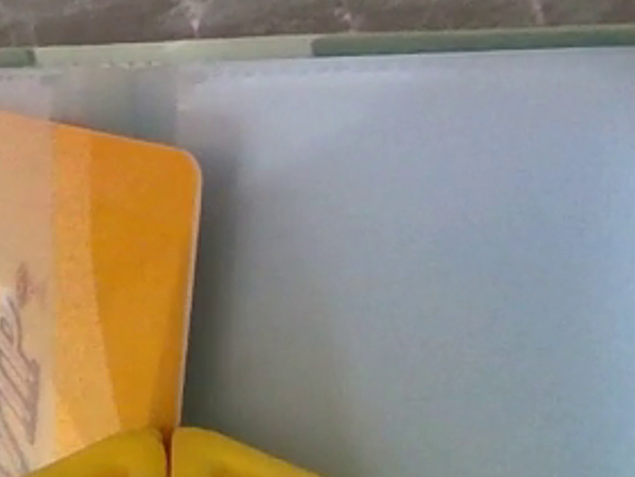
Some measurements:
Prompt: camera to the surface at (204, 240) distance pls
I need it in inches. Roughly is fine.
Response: 4 in

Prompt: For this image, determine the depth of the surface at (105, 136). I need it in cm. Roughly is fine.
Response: 10 cm

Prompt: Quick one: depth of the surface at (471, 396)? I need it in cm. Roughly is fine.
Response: 9 cm

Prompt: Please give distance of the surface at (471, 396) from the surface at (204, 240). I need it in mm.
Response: 34 mm

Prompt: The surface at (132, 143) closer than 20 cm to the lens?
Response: yes

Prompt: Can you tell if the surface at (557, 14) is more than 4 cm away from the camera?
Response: yes

